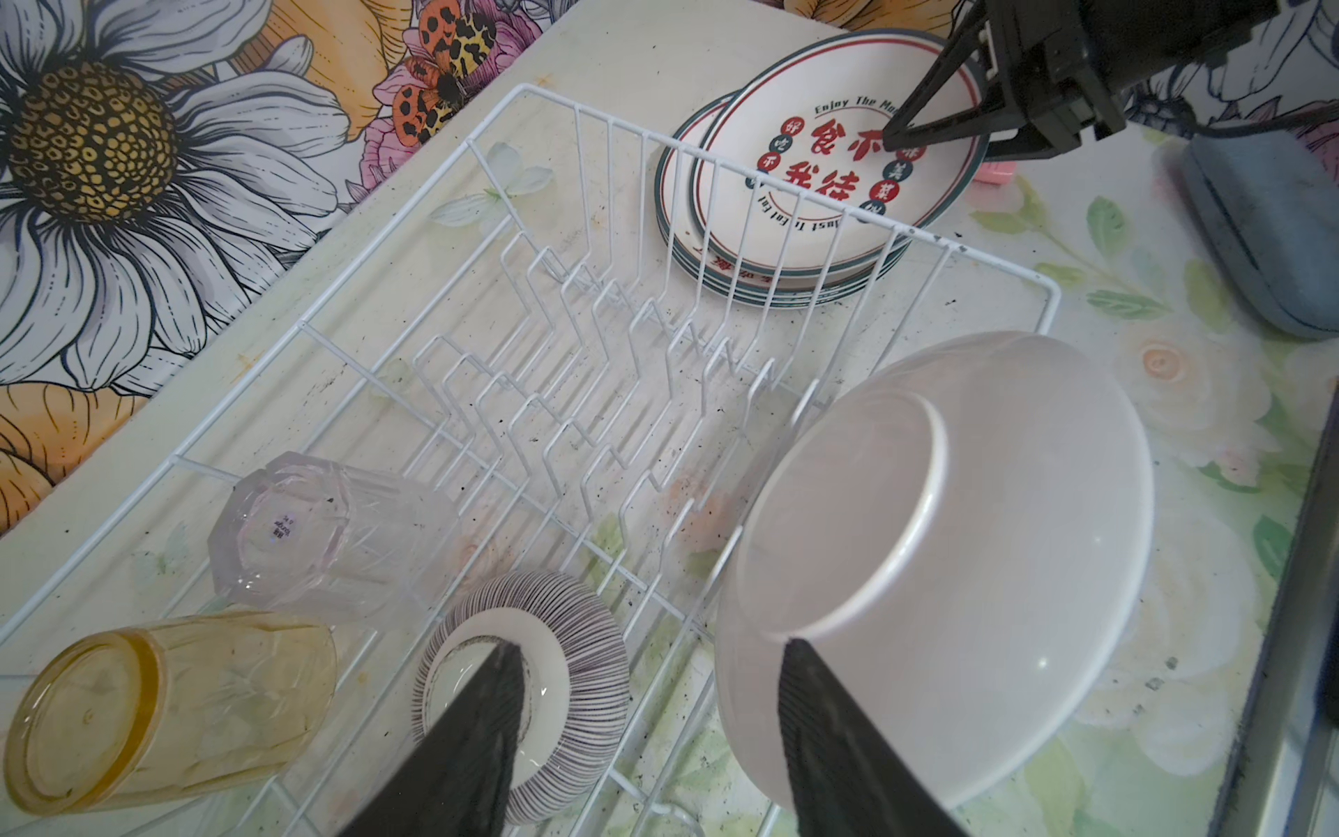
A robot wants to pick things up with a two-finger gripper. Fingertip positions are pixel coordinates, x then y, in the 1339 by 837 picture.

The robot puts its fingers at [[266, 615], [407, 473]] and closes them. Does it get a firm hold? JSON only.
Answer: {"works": true}

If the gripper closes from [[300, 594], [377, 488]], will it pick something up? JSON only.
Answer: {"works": false, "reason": "too_narrow"}

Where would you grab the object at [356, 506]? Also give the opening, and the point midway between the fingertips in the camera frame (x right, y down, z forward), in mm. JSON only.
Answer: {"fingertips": [[276, 619], [397, 467]], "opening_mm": 84, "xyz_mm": [-159, 65, 240]}

